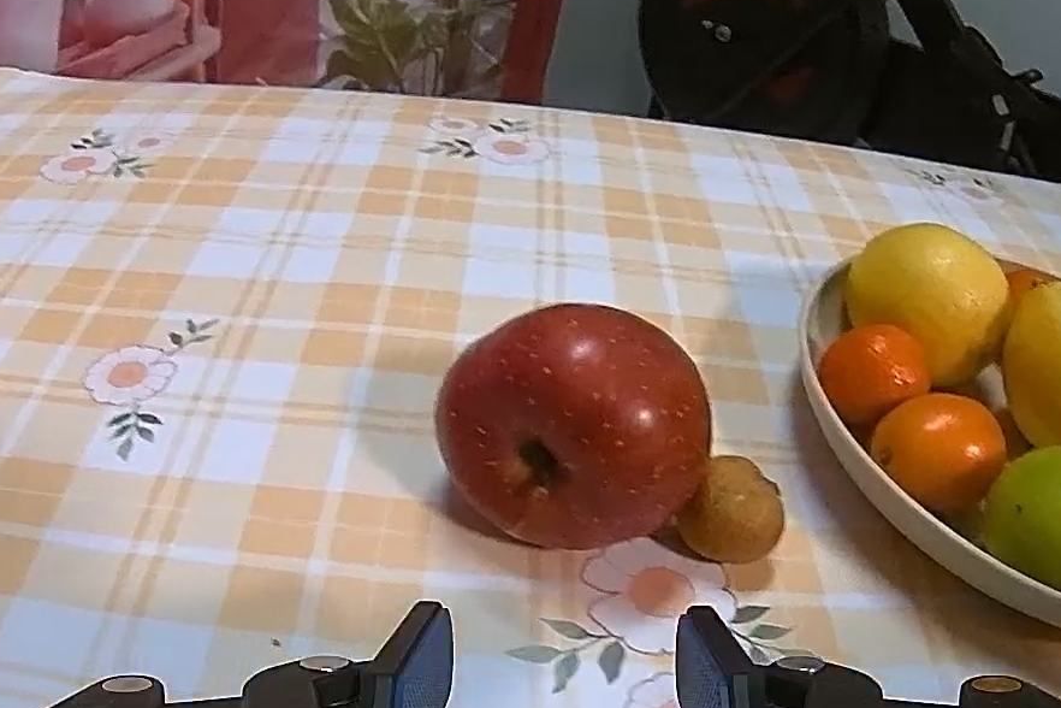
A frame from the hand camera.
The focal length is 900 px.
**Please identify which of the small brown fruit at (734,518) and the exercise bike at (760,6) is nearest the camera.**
The small brown fruit is closer.

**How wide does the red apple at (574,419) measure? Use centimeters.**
Just about 6.5cm.

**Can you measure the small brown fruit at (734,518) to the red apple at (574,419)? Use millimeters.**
About 52mm apart.

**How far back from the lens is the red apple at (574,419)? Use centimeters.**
The depth is 19.7cm.

